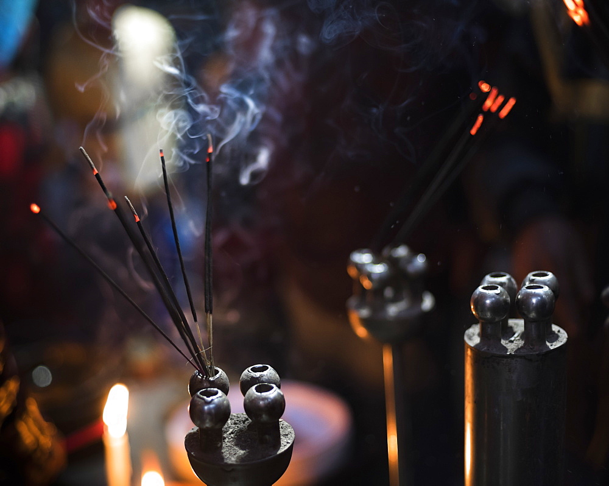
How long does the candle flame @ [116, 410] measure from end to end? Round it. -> 5 cm
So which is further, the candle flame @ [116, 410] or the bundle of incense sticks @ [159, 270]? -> the candle flame
